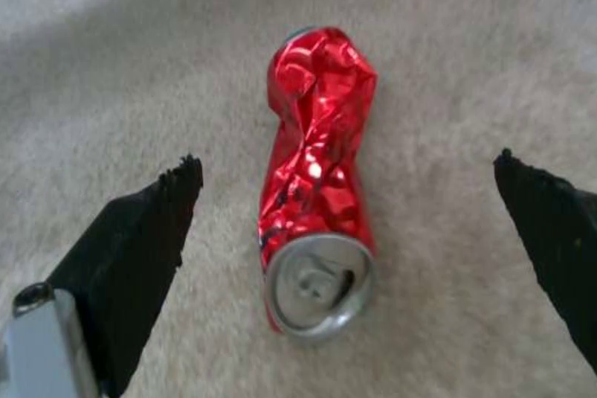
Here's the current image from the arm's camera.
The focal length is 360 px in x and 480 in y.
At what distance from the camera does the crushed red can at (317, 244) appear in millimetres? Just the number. 176
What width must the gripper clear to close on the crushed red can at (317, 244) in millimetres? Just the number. 51
